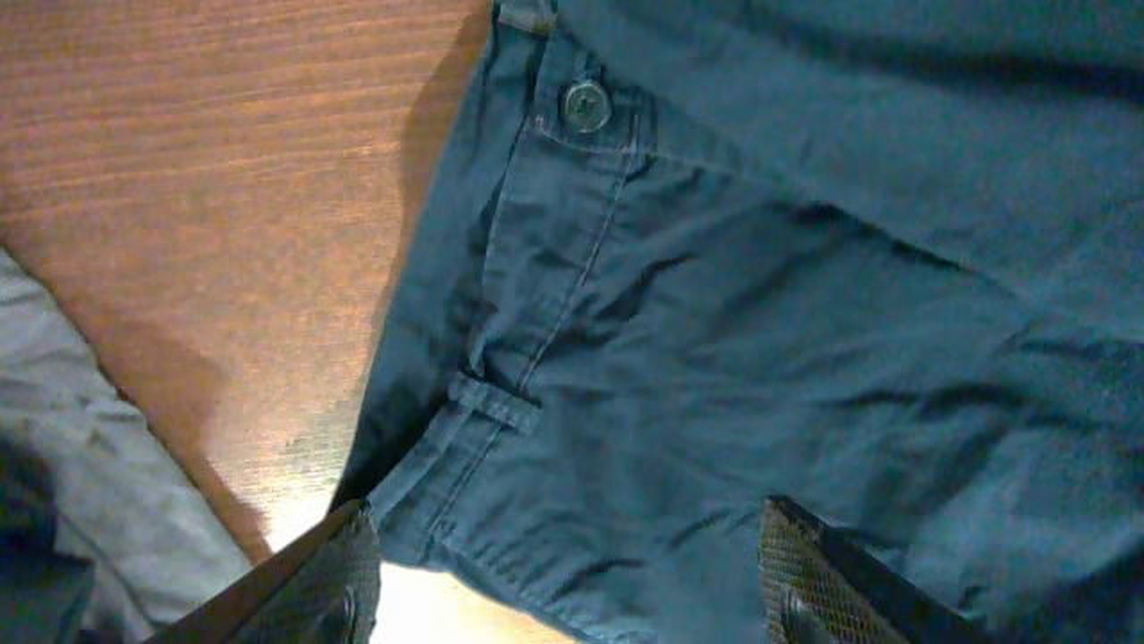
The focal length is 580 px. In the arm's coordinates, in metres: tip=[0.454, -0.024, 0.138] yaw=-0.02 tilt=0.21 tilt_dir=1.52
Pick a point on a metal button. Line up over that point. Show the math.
Metal button: pixel (585, 97)
Where the gripper would land: (570, 326)
Error right in the image ≈ 0.004 m
Error up in the image ≈ 0.081 m
Image right, in the arm's axes = (cos(yaw), sin(yaw)) = (cos(-0.02), sin(-0.02)) = (1.000, -0.020)
Image up, in the arm's axes = (-sin(yaw), cos(yaw)) = (0.020, 1.000)
Move = error right × image right + error up × image up = 0.004 × (1.000, -0.020) + 0.081 × (0.020, 1.000) = (0.006, 0.081) m
New position = tip + move = (0.454, -0.024) + (0.006, 0.081) = (0.460, 0.057) m
Distance to move = √(0.006² + 0.081²) = 0.081 m
Lined up before the move (within 0.02 m)? 0.081 ≥ 0.02, so no
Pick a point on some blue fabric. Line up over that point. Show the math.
Blue fabric: pixel (783, 288)
Where the gripper would land: (570, 326)
Error right in the image ≈ 0.082 m
Error up in the image ≈ 0.016 m
Image right, in the arm's axes = (cos(yaw), sin(yaw)) = (cos(-0.02), sin(-0.02)) = (1.000, -0.020)
Image up, in the arm's axes = (-sin(yaw), cos(yaw)) = (0.020, 1.000)
Move = error right × image right + error up × image up = 0.082 × (1.000, -0.020) + 0.016 × (0.020, 1.000) = (0.082, 0.014) m
New position = tip + move = (0.454, -0.024) + (0.082, 0.014) = (0.536, -0.010) m
Distance to move = √(0.082² + 0.014²) = 0.083 m
Lined up before the move (within 0.02 m)? 0.083 ≥ 0.02, so no
